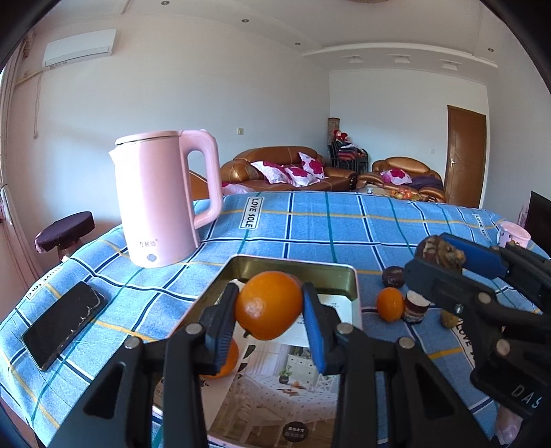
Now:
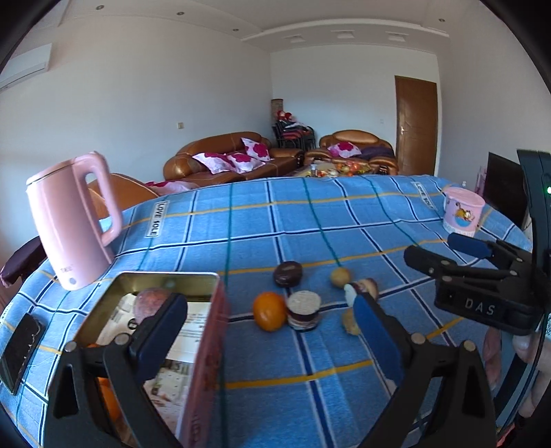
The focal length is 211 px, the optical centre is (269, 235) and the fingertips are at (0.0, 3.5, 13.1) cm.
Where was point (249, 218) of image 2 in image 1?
[347, 226]
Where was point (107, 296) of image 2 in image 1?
[220, 277]
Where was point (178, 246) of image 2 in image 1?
[280, 241]
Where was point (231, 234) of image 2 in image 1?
[333, 238]
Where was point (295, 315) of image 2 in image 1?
[414, 307]
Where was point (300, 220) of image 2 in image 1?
[391, 235]
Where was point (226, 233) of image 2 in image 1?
[327, 236]
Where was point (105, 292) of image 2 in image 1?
[220, 272]
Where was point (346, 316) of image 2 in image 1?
[444, 311]
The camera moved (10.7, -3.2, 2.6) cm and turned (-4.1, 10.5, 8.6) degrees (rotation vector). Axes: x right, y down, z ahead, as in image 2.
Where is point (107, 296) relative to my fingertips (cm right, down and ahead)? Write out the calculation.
Same point in image 1: (220, 277)
Lens distortion: too large to triangulate
Depth by eye: about 19.2 cm
Right of the camera: about -19.6 cm
Down from the camera: about 7.3 cm
Offset = (right, down, depth) - fingertips = (-19.6, 7.3, 19.2) - (0.0, 3.5, 13.1) = (-19.6, 3.8, 6.1) cm
Would closing now pinch that exact spot? no
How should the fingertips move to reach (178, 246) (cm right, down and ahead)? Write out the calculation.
Same point in image 1: (280, 241)
Lens distortion: too large to triangulate
Depth by eye: about 33.9 cm
Right of the camera: about -15.7 cm
Down from the camera: about 1.9 cm
Offset = (right, down, depth) - fingertips = (-15.7, 1.9, 33.9) - (0.0, 3.5, 13.1) = (-15.7, -1.6, 20.8) cm
Would closing now pinch that exact spot? no
